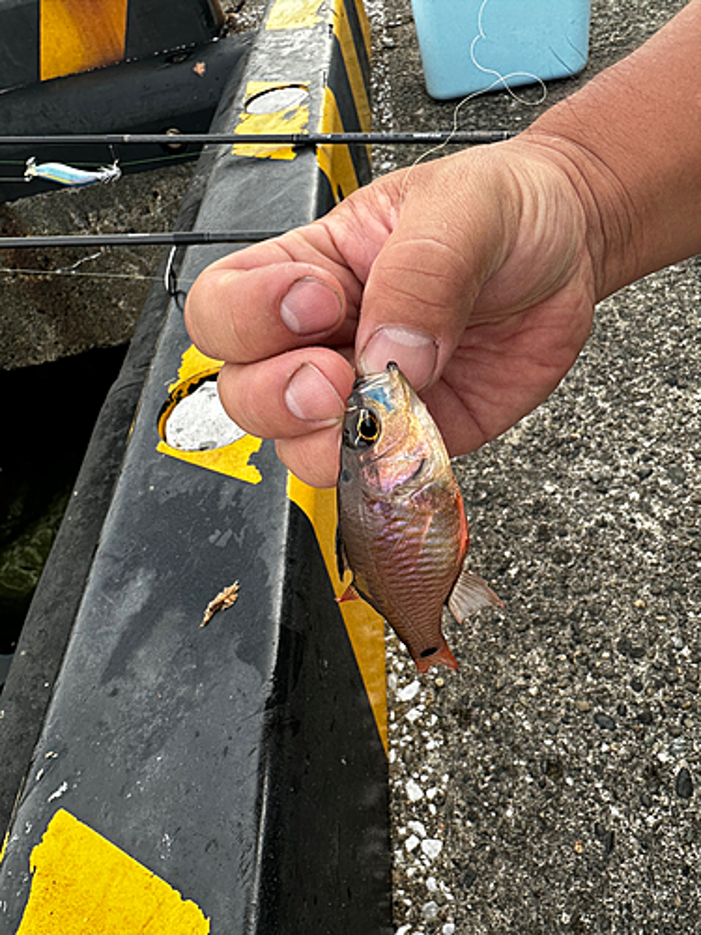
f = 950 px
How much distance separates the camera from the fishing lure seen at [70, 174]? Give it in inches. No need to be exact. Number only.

27

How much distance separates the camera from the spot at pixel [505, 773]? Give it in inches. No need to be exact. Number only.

20

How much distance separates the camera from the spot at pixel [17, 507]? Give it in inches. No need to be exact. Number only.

36

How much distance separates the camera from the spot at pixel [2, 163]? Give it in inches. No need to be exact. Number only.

34

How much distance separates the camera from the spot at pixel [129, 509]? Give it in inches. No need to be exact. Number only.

20

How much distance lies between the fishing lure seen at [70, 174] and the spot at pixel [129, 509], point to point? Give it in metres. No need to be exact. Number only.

0.32

